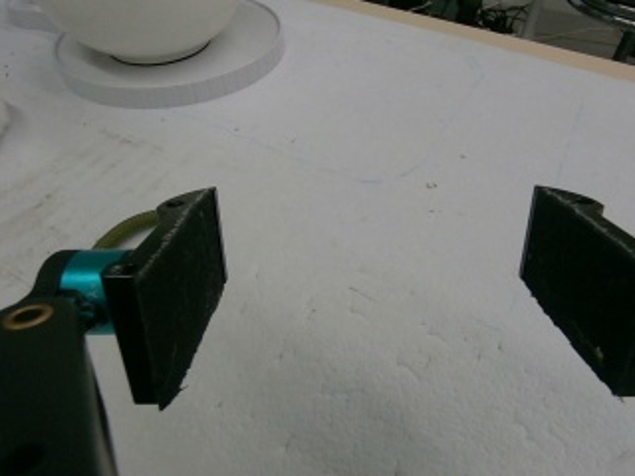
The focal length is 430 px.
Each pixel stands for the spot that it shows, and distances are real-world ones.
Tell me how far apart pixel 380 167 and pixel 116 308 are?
0.190 m

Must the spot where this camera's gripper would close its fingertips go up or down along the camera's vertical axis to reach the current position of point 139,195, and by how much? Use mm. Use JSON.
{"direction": "up", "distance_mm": 29}

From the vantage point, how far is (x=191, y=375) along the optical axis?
6.51 inches

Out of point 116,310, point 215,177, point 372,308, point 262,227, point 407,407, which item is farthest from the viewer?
point 215,177

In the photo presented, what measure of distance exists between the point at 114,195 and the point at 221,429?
5.57 inches

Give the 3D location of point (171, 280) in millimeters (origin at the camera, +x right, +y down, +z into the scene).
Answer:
(-28, 8, 85)

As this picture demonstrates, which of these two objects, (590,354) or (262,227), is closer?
(590,354)

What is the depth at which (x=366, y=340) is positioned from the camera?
0.172m

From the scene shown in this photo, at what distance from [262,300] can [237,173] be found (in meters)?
0.087

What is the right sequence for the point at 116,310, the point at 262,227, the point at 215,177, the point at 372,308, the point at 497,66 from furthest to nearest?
the point at 497,66, the point at 215,177, the point at 262,227, the point at 372,308, the point at 116,310

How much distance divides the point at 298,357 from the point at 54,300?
108mm

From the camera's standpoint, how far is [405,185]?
232mm

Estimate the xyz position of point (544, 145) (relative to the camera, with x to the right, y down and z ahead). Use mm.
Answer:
(137, -56, 252)

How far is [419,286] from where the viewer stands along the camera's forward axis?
0.189 metres

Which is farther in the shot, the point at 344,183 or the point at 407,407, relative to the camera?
the point at 344,183

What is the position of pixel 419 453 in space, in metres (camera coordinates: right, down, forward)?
(0.035, 0.073, 0.144)

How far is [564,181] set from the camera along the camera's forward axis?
0.231 meters

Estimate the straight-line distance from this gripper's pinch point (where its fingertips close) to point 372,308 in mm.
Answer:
74

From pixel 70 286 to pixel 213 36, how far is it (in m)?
0.265

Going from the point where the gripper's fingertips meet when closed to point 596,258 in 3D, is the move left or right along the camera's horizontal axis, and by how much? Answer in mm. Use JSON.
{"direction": "right", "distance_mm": 40}

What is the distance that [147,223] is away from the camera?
0.213 meters

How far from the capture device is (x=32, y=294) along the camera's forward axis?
0.083m

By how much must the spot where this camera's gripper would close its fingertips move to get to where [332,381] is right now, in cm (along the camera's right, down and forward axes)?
(-0.9, 4.8, 5.0)

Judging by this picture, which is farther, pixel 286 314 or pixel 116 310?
pixel 286 314

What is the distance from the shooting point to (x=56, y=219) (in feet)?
0.732

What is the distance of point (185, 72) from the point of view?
0.963ft

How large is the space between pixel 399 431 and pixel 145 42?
0.872 ft
